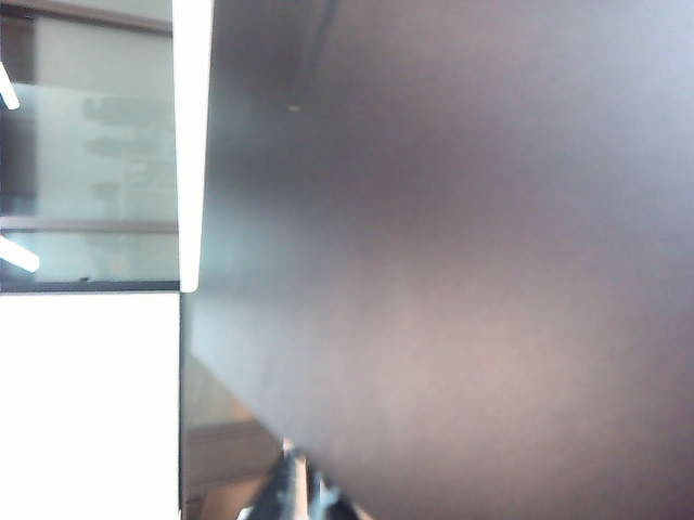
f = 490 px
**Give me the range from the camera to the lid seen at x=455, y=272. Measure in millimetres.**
Roughly 99 mm from the viewpoint.

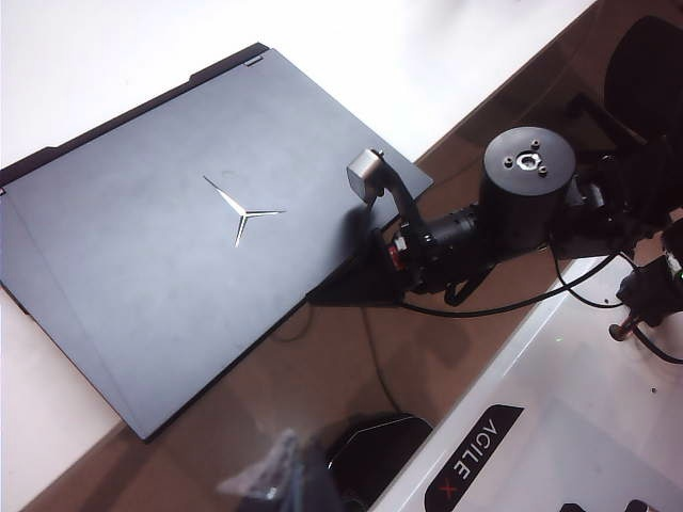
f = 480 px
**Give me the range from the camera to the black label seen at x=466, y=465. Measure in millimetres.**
Roughly 436 mm from the viewpoint.

